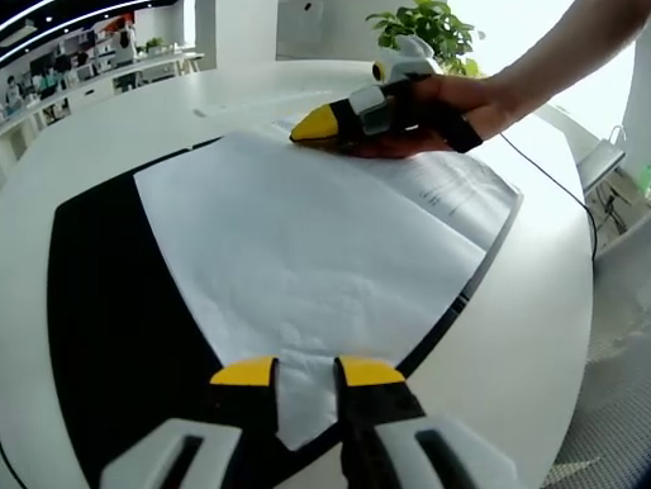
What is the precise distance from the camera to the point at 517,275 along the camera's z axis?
18.1 centimetres

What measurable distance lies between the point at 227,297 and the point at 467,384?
147 millimetres

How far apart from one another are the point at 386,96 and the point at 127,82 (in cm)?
460.0

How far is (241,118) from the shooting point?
0.357 metres

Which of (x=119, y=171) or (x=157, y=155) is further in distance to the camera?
(x=157, y=155)

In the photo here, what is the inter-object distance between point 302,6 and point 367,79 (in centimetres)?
281.8

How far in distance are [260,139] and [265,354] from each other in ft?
0.785

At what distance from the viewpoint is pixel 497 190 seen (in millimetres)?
255

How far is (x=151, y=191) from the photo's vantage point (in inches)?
8.30

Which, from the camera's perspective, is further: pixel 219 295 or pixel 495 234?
pixel 495 234

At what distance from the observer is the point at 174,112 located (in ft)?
1.278

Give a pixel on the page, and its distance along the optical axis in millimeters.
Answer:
(302, 236), 183 millimeters

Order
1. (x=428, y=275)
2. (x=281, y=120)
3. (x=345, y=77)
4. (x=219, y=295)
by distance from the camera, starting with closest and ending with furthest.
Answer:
(x=219, y=295) < (x=428, y=275) < (x=281, y=120) < (x=345, y=77)

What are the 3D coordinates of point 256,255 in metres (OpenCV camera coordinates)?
(-0.044, 0.007, 0.169)

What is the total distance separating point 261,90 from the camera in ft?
1.630

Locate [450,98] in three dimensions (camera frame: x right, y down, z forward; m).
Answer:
(0.128, -0.144, 0.218)

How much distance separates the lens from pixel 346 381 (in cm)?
8.9

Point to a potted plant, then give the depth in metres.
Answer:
[428, 22], 0.570 metres

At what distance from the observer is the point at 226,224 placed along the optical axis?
0.186 m
